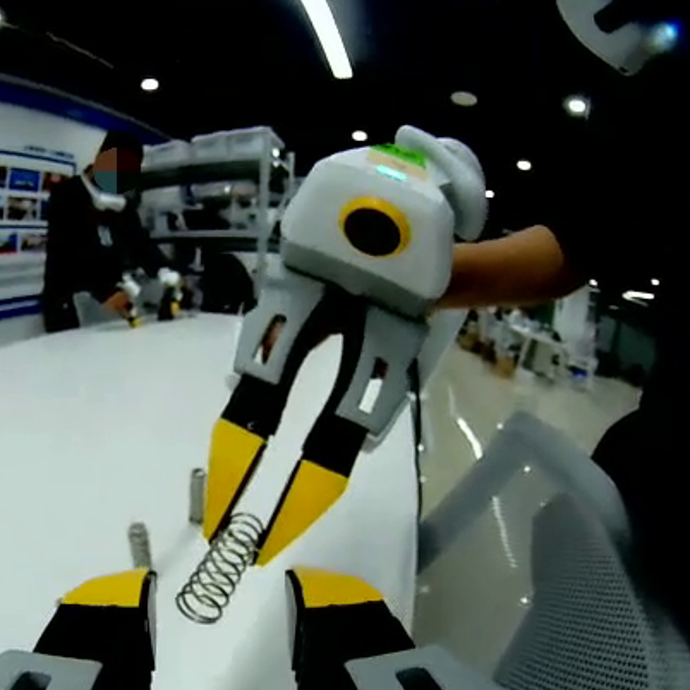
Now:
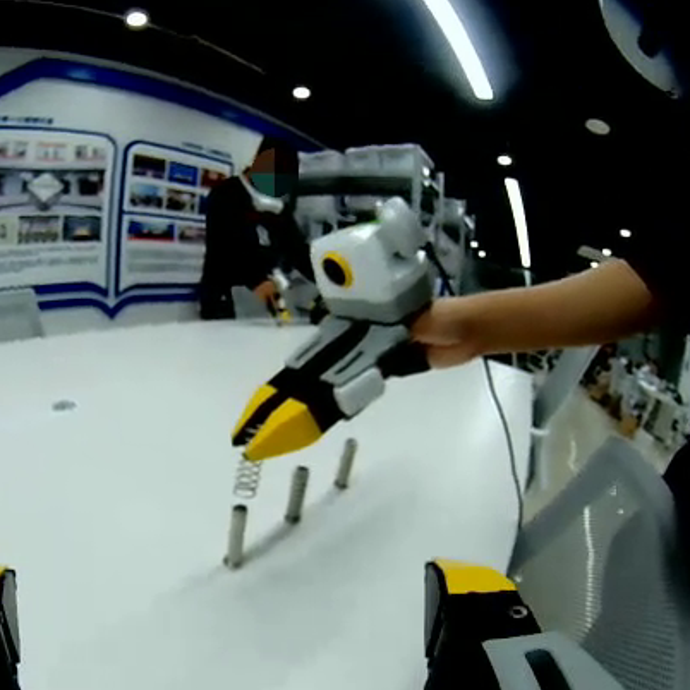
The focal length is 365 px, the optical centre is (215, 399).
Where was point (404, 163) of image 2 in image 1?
[253, 146]
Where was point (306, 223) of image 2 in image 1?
[150, 217]
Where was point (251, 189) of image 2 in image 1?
[92, 188]
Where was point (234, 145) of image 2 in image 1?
[77, 144]
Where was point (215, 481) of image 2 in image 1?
[59, 543]
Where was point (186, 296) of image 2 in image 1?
[30, 309]
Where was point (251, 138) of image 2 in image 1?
[95, 135]
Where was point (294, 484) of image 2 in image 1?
[141, 544]
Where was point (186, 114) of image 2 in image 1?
[29, 116]
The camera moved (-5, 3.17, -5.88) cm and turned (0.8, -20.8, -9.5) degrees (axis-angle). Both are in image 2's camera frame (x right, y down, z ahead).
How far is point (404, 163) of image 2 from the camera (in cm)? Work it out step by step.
Same point in image 1: (253, 146)
Lens distortion: too large to triangulate
Depth by eye: about 181.8 cm
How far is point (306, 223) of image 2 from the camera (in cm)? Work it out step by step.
Same point in image 1: (150, 217)
Lens distortion: too large to triangulate
Depth by eye: about 261.0 cm
